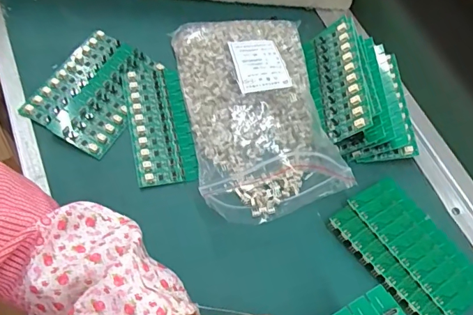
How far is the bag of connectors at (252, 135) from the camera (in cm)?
43.2
